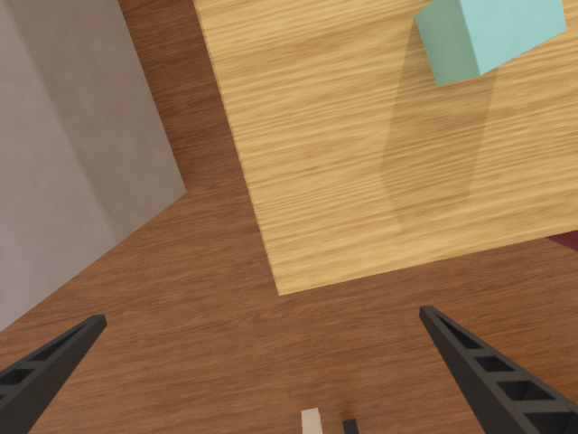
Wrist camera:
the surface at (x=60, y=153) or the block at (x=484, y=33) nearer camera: the block at (x=484, y=33)
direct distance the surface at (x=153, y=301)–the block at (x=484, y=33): 1264mm
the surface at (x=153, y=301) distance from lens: 1151mm
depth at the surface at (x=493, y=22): 151mm
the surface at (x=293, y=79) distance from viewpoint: 200mm
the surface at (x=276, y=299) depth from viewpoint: 1162mm
